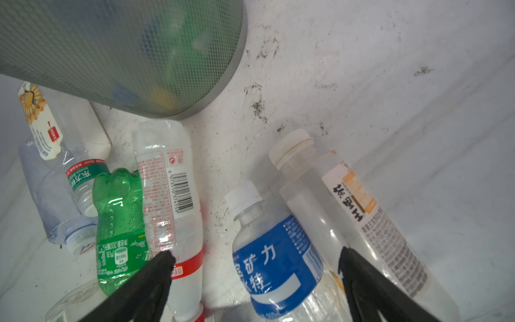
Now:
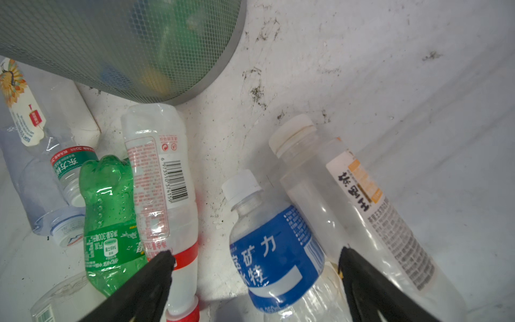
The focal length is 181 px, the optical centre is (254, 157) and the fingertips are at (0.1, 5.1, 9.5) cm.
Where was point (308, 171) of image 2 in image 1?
[306, 182]
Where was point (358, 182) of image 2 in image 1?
[352, 193]
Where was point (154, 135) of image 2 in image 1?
[162, 149]
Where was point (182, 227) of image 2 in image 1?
[188, 236]
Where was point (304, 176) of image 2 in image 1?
[303, 187]
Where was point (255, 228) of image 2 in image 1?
[256, 237]
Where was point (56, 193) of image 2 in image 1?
[70, 203]
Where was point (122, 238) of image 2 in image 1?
[131, 246]
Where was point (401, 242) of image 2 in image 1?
[394, 251]
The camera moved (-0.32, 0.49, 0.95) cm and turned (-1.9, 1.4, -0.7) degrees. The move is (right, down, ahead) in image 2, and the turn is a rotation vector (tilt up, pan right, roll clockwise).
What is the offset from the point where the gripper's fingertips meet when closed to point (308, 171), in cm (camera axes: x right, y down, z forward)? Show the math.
In image 1: (306, 182)
Lens distortion: small
Corrected for the turn = (306, 182) rotated by (1.9, -1.4, 0.7) degrees = (301, 176)
Shift in x = 301 - 308 = -7 px, too small to triangulate
Estimated depth ~ 12.7 cm
Right of the camera = (x - centre x) * depth / focal length = (308 - 254) * 12.7 / 181 = 3.8 cm
Down from the camera = (y - centre y) * depth / focal length = (171 - 157) * 12.7 / 181 = 1.0 cm
Offset = (right, down, depth) - fingertips = (3.8, 1.0, 12.7) - (0.1, 5.1, 9.5) = (3.7, -4.1, 3.2) cm
If I closed now, would that point be between the fingertips? no
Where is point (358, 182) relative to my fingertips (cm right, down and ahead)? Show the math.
In image 1: (352, 193)
Lens distortion: small
Corrected for the turn = (352, 193) rotated by (1.9, -1.4, 0.7) degrees = (345, 188)
Shift in x = 345 - 358 = -13 px
Pixels from centre = 345 - 254 = 91 px
Depth = (focal length * move right - pixels from centre * move ahead) / shift = (181 * (-0.32) - 91 * 0.95) / (-13) = (-57.92 - 86.45) / (-13) = -144.37 / (-13) = 11.1 cm
Right of the camera = (x - centre x) * depth / focal length = (358 - 254) * 11.1 / 181 = 6.4 cm
Down from the camera = (y - centre y) * depth / focal length = (182 - 157) * 11.1 / 181 = 1.5 cm
Offset = (right, down, depth) - fingertips = (6.4, 1.5, 11.1) - (0.1, 5.1, 9.5) = (6.3, -3.6, 1.6) cm
If I closed now, would that point be between the fingertips? no
